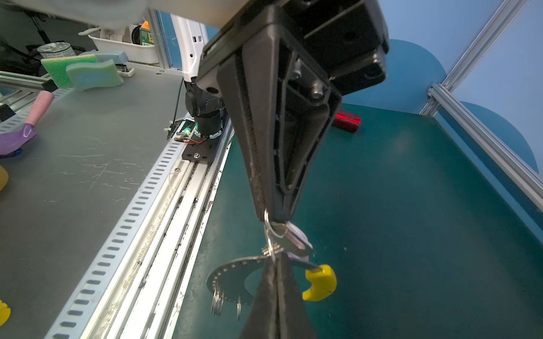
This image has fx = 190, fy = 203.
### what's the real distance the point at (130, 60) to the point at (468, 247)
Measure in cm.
106.1 centimeters.

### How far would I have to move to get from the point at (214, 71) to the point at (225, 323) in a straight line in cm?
30.2 centimeters.

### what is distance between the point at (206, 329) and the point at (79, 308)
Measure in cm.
16.8 centimeters.

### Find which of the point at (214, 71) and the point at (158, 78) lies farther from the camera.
The point at (158, 78).

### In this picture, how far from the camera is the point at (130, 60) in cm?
67.3 centimeters.

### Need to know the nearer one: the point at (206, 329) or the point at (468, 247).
The point at (206, 329).

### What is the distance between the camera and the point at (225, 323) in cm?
26.0 centimeters.

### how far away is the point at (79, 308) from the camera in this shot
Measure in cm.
24.9 centimeters.

